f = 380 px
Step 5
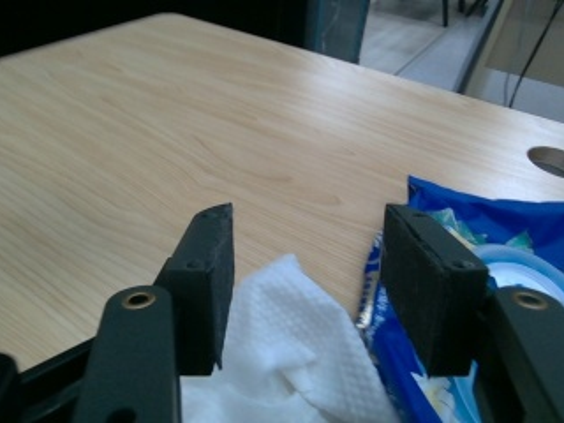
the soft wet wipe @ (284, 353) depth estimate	17.5 cm
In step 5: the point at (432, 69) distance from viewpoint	210.8 cm
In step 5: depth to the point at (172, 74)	41.6 cm
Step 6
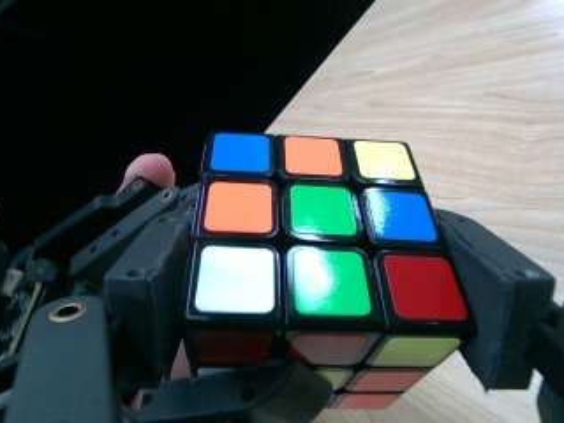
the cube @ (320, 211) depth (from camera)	8.8 cm
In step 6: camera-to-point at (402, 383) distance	9.2 cm
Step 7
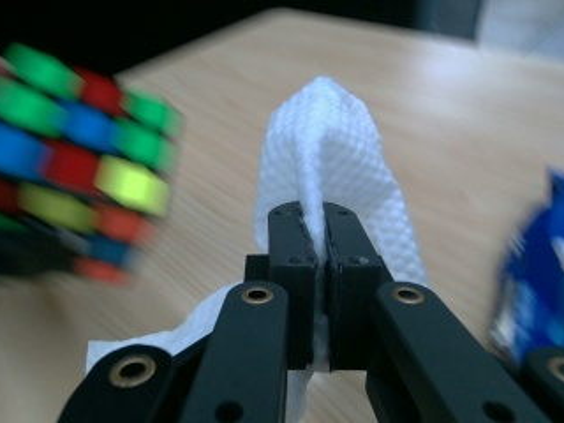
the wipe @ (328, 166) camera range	11.9 cm
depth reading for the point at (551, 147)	28.6 cm
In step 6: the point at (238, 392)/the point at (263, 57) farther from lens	the point at (263, 57)
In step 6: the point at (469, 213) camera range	22.6 cm
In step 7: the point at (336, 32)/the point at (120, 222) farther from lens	the point at (336, 32)
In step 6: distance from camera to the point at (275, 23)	112.8 cm
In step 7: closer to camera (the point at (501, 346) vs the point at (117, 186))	the point at (117, 186)
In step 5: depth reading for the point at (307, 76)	43.5 cm
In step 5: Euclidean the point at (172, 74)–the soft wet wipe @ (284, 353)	34.4 cm
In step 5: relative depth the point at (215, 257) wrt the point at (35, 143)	-23.2 cm
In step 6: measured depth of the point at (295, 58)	118.2 cm
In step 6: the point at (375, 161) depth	10.2 cm
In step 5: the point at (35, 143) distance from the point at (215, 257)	30.5 cm
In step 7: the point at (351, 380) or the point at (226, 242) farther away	the point at (226, 242)
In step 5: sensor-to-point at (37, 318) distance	19.4 cm
